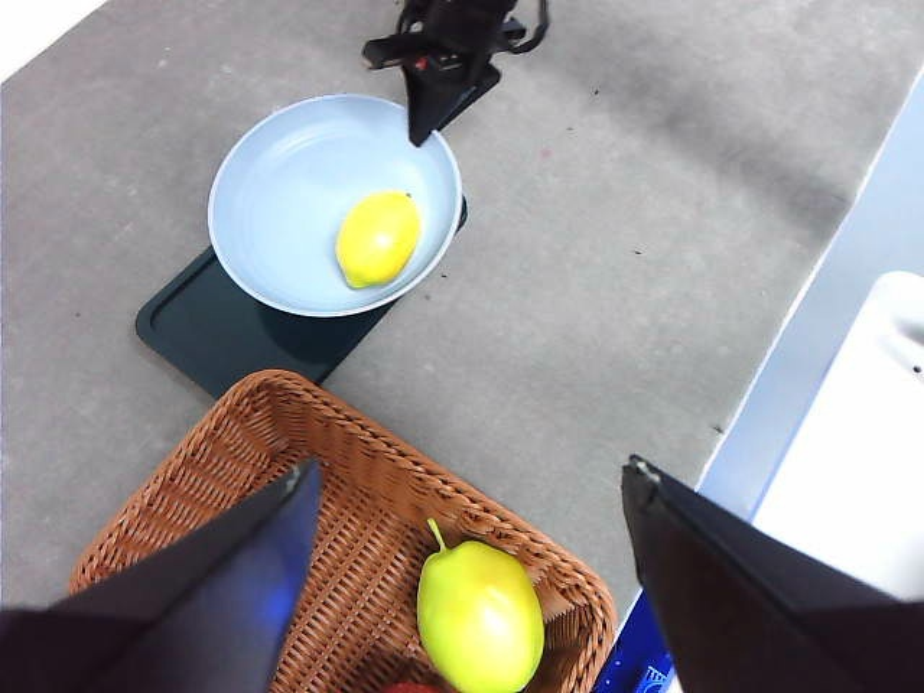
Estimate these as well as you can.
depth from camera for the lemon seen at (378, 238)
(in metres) 0.520 metres
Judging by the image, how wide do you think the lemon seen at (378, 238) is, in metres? 0.072 metres
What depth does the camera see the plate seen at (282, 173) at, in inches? 23.9 inches
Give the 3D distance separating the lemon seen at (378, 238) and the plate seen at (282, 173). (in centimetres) 15.2 centimetres
